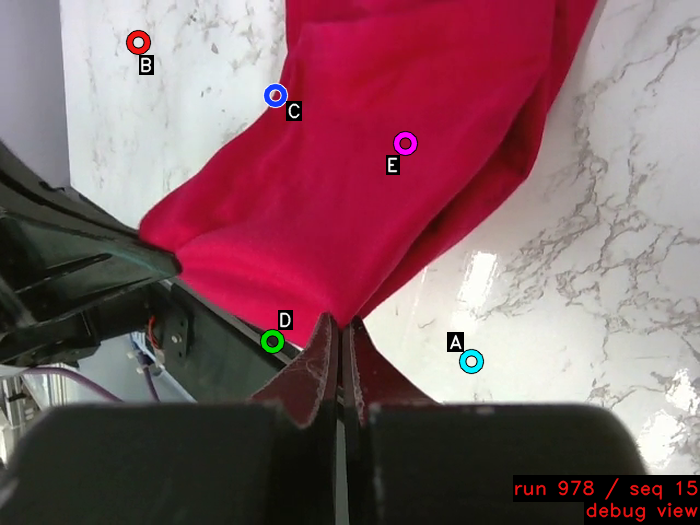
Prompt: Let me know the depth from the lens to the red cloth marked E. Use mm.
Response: 232

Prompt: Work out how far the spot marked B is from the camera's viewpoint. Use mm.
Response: 434

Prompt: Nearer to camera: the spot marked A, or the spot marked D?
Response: spot marked A

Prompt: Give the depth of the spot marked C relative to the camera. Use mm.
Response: 291

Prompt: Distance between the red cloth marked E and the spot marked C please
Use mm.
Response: 112

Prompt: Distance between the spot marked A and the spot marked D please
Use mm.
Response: 190

